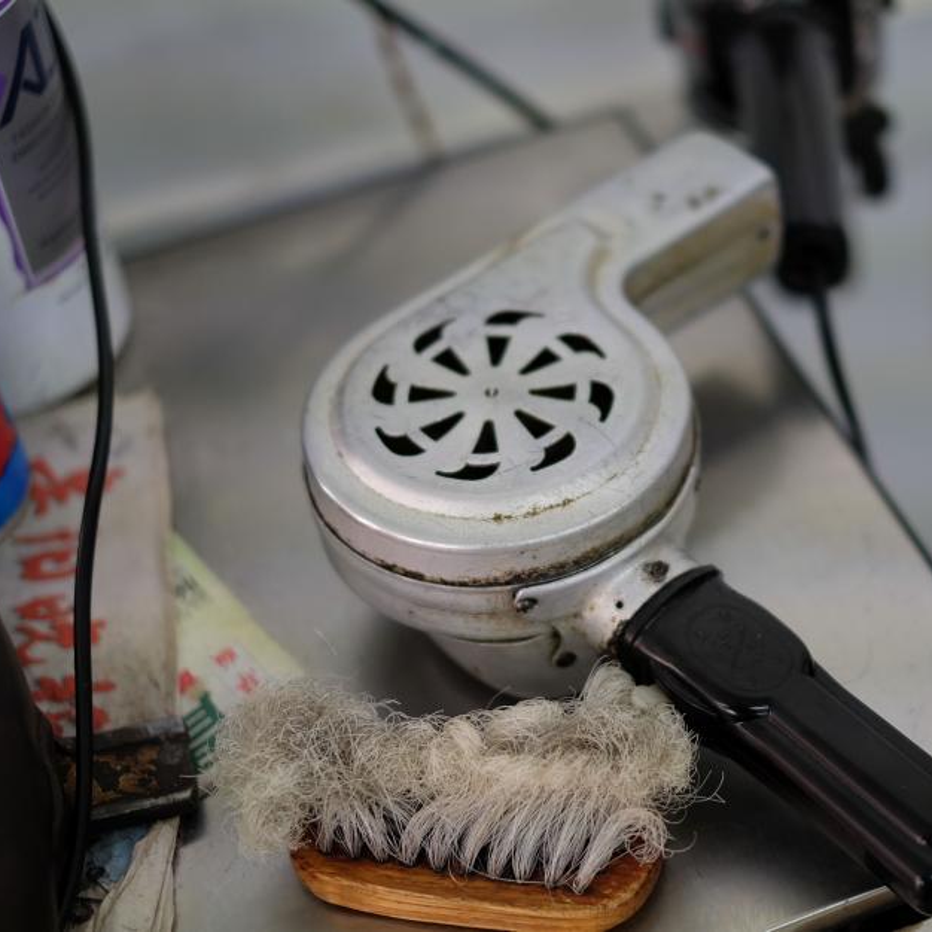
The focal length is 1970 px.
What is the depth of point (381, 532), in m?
0.546
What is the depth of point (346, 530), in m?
0.557
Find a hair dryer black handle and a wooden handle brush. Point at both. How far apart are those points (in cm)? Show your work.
Hair dryer black handle: at (813, 740), depth ~ 51.4 cm
Wooden handle brush: at (463, 800), depth ~ 52.1 cm
Difference across the image ~ 9.3 cm
Depth difference = 52.1 - 51.4 = 0.7 cm
Total distance = sqrt(difference across the image**2 + depth difference**2) = sqrt(9.3**2 + 0.7**2) = 9.3 cm
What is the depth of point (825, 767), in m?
0.510
